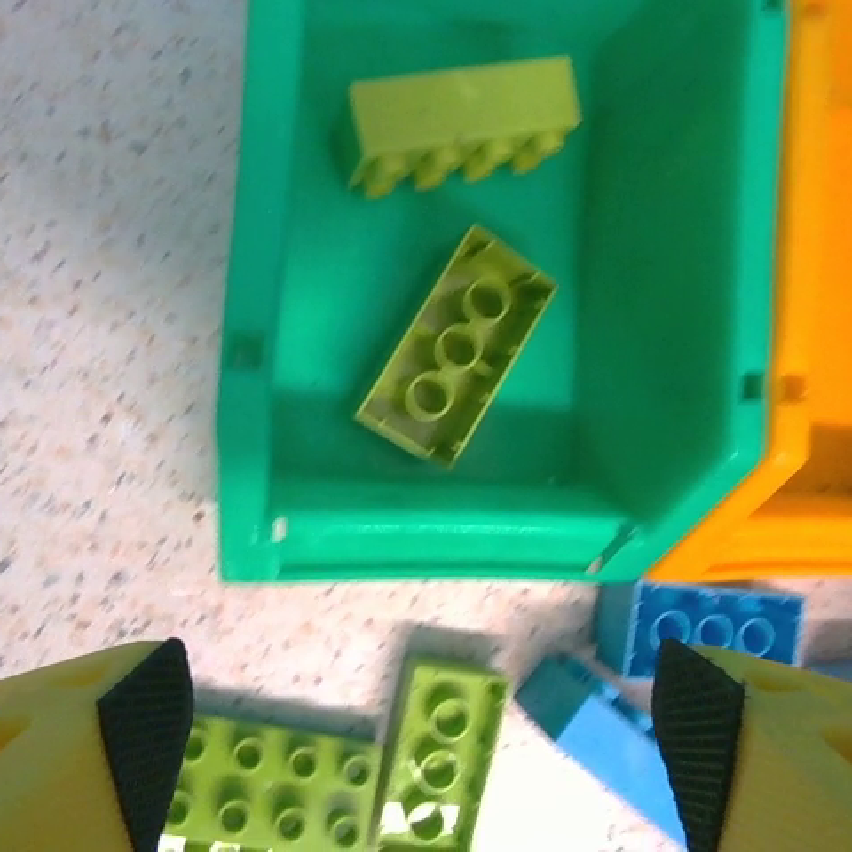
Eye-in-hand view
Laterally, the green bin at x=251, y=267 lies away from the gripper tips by 3.3 cm to the left.
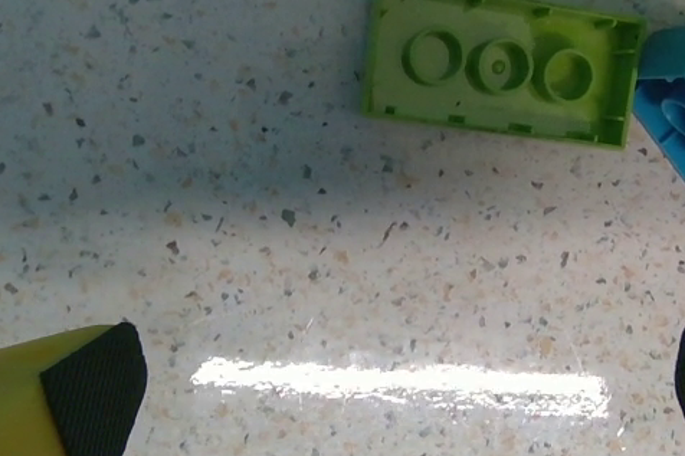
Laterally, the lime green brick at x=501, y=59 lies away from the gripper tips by 2.1 cm to the right.
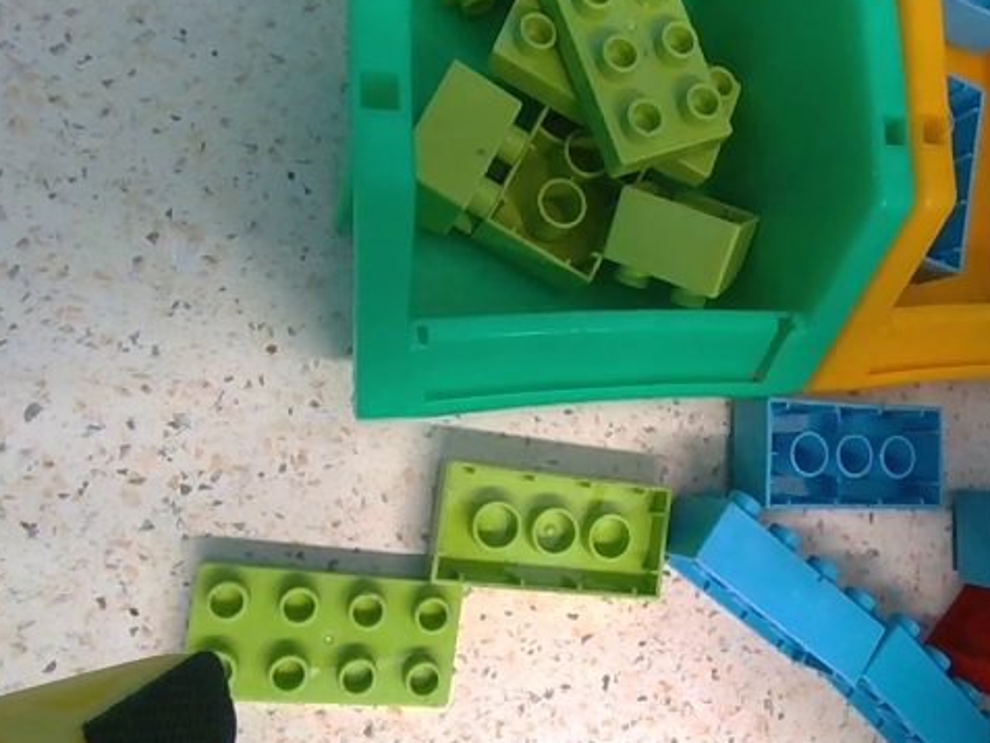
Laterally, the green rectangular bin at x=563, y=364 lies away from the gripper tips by 1.3 cm to the left.
